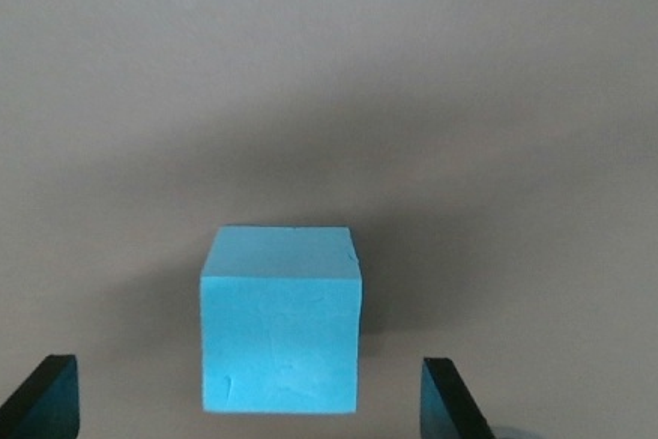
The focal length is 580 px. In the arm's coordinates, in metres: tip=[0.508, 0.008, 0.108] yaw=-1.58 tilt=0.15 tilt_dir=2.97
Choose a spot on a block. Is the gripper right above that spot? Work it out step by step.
Block: pixel (278, 286)
Going straight down, the gripper lands at: (263, 291)
Offset right in the image ≈ 0.006 m
Offset up in the image ≈ 0.002 m
Image right, in the arm's axes = (cos(yaw), sin(yaw)) = (cos(-1.58), sin(-1.58)) = (-0.009, -1.000)
Image up, in the arm's axes = (-sin(yaw), cos(yaw)) = (1.000, -0.009)
Move = offset right · image right + offset up · image up = 0.006 · (-0.009, -1.000) + 0.002 · (1.000, -0.009) = (0.002, -0.006) m
Goal = tip + move = (0.508, 0.008) + (0.002, -0.006) = (0.510, 0.002) m
Length of the move = √(0.002² + (-0.006)²) = 0.006 m
Lined up (within 0.02 m)? 0.006 < 0.02, so yes
